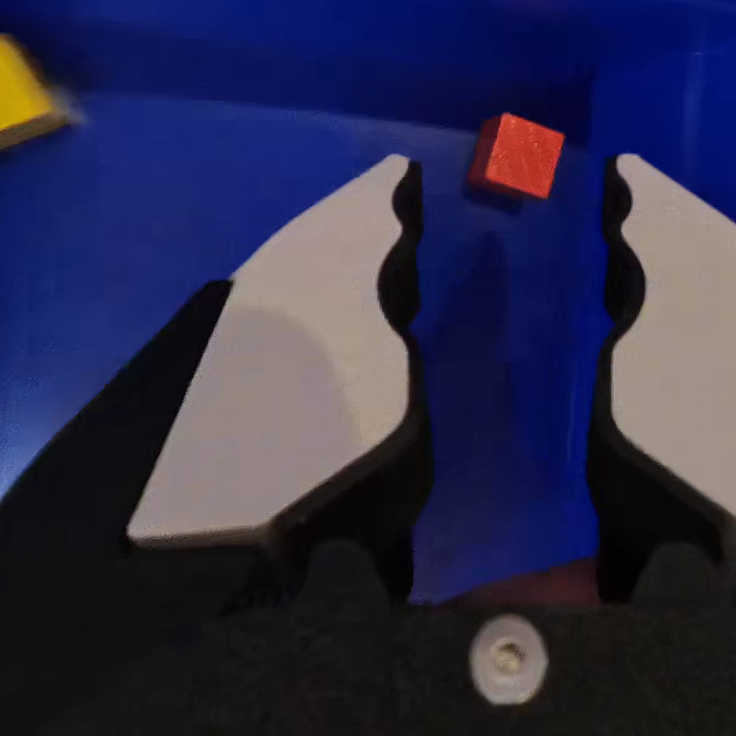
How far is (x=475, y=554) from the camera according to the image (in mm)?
226

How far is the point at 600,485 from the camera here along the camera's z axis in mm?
76

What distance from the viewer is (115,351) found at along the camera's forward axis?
0.20 meters

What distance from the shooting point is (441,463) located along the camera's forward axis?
0.713 ft

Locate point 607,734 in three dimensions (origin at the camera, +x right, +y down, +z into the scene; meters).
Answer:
(0.018, 0.025, 0.050)

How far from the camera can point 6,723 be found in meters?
0.06

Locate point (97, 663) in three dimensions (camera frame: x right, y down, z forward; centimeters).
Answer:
(-2.0, 2.2, 6.6)

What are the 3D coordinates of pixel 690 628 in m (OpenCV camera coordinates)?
(0.026, 0.020, 0.053)

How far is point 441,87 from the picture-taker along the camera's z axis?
7.24 inches

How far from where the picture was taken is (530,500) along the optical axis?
22.4 cm

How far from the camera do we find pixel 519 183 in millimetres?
174

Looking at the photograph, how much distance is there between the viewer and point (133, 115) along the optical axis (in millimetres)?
181
